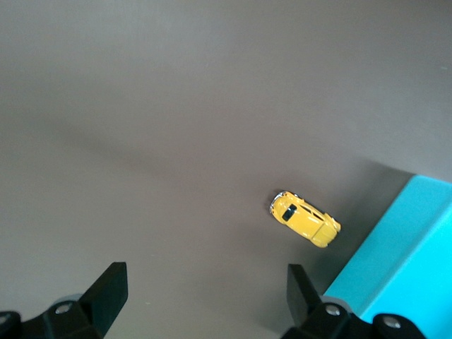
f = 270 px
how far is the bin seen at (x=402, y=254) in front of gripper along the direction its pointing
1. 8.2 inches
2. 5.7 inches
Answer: 2
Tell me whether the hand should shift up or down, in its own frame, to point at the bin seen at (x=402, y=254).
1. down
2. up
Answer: 1
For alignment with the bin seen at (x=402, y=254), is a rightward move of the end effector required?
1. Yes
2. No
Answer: 1
